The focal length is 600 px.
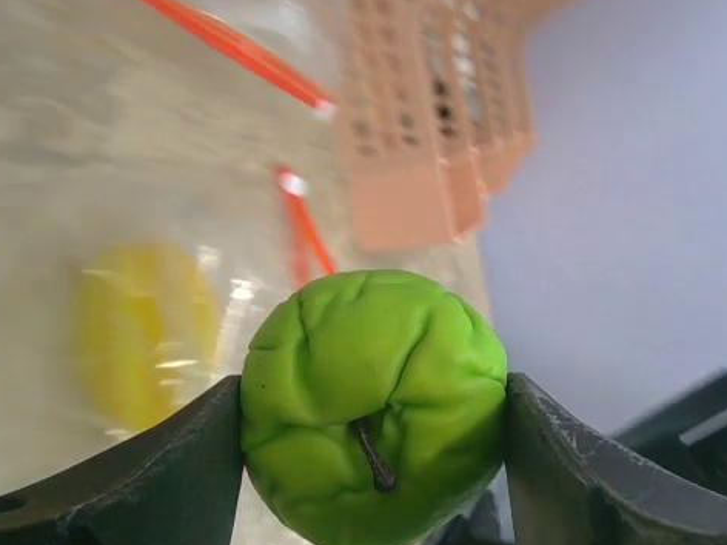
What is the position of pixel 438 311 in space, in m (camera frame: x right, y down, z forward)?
(0.017, 0.009, 0.134)

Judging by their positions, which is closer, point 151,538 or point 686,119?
point 151,538

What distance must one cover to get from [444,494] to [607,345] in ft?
2.381

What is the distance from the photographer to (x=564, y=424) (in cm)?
10.5

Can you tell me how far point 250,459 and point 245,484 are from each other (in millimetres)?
253

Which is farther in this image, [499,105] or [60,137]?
[499,105]

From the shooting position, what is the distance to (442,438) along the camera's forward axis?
124 millimetres

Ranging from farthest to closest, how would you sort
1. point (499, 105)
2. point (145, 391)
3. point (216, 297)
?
point (499, 105)
point (216, 297)
point (145, 391)

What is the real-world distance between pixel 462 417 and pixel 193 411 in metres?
0.054

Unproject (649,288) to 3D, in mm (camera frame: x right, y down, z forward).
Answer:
(364, 21, 735)

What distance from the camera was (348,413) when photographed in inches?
5.01

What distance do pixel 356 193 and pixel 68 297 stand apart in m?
0.264

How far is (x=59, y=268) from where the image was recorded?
0.927 ft

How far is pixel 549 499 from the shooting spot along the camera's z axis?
9.8 centimetres

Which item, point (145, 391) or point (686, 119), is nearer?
point (145, 391)

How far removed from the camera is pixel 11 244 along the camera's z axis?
26.5cm

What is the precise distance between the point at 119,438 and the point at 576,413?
0.688m

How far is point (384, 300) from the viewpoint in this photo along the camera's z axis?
136 millimetres

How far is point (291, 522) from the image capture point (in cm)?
13.1

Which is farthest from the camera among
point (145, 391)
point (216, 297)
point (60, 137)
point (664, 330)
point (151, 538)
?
point (664, 330)

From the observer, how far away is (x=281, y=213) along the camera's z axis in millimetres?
426

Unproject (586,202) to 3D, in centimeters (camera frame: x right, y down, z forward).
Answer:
(28.3, -8.9, 74.2)

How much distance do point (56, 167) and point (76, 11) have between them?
81 millimetres
